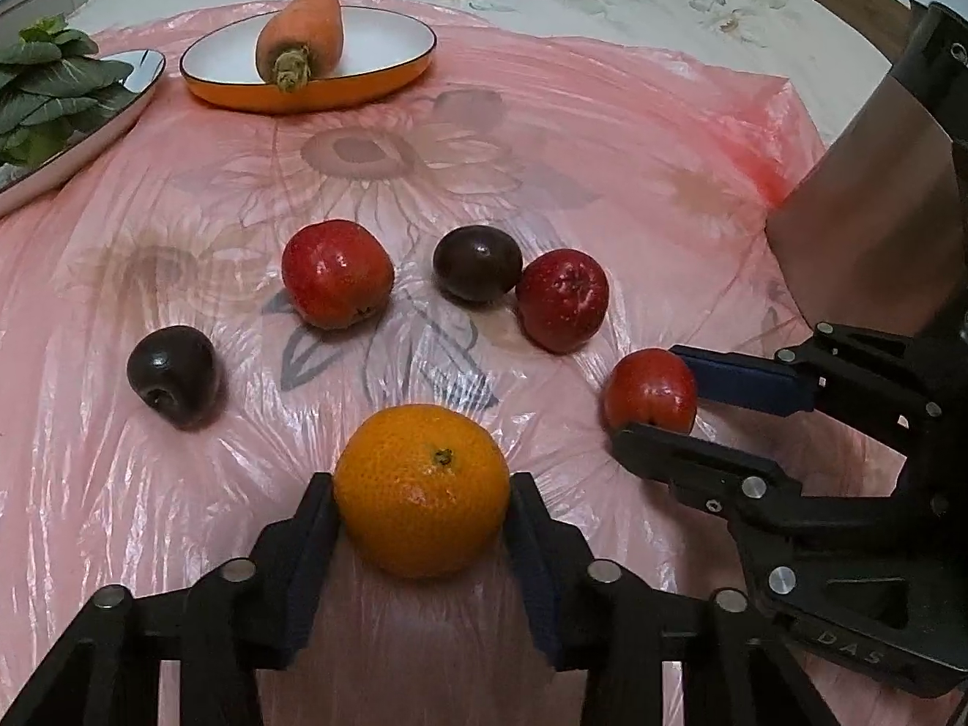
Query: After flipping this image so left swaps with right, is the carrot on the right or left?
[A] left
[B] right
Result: [B] right
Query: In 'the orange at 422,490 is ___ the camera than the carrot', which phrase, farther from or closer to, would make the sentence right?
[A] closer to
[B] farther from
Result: [A] closer to
